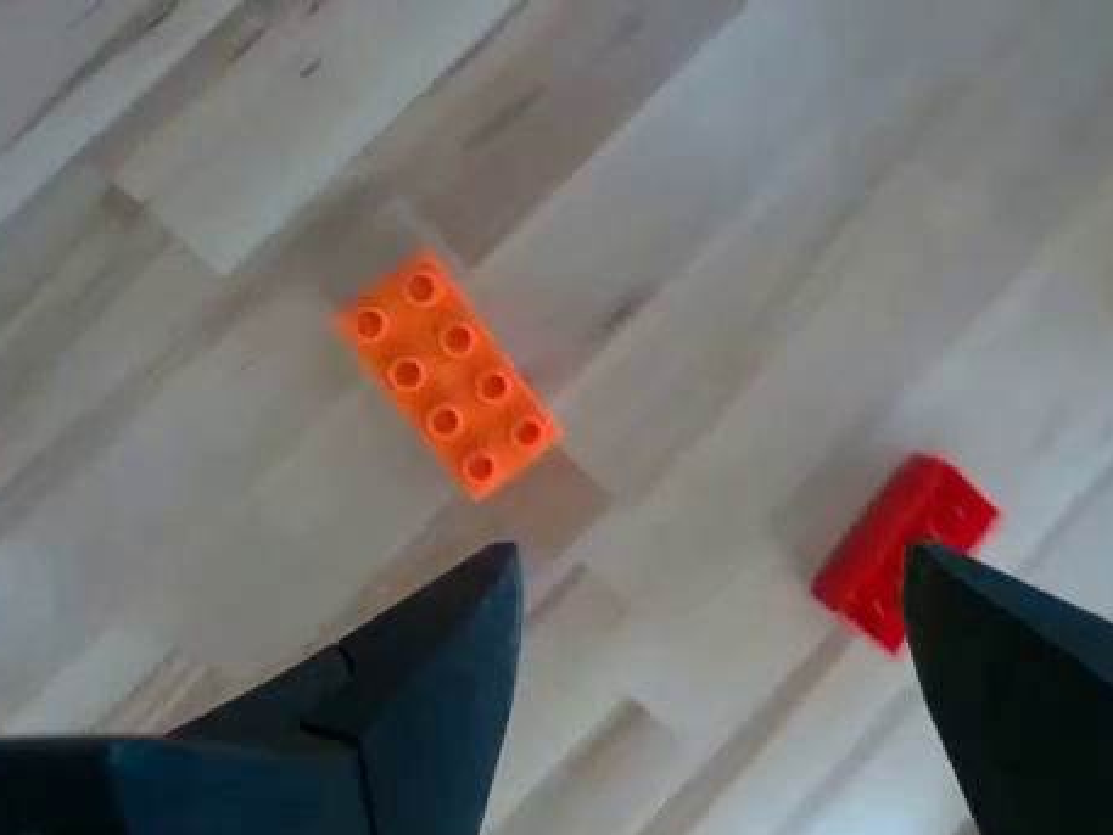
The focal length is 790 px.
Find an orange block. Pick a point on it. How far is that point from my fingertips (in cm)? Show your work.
Where the fingertips would meet: at (721, 577), depth ≈ 10.9 cm
Orange block: at (412, 327), depth ≈ 20.9 cm
Ahead = object depth − fingertip depth = 20.9 − 10.9 = 10.0 cm
Right of the fingertips ≈ -7.2 cm
Down from the fingertips ≈ -4.9 cm
Straight-line distance = √(ahead² + right² + down²) = √(10.0² + (-7.2)² + (-4.9)²) = 13.3 cm
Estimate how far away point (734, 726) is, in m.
0.286
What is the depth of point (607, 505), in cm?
25.6
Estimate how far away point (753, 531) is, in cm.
27.3
